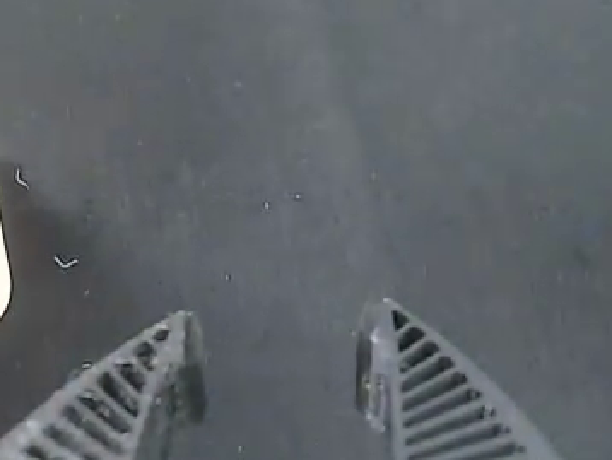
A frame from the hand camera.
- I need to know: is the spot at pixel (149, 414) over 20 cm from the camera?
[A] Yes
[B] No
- B
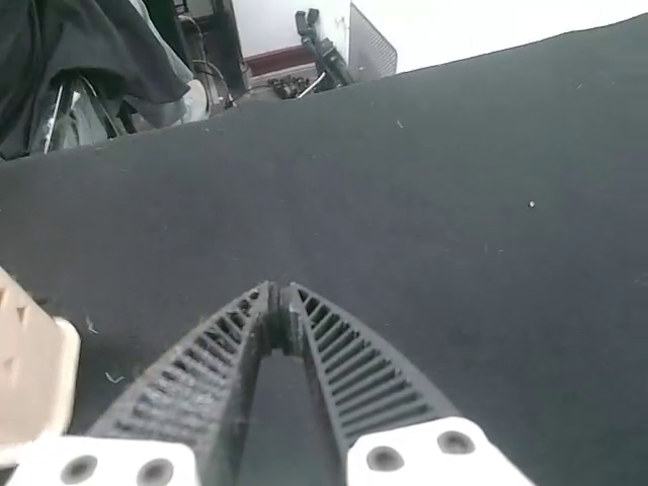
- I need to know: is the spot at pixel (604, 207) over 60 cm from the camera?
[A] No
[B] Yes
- A
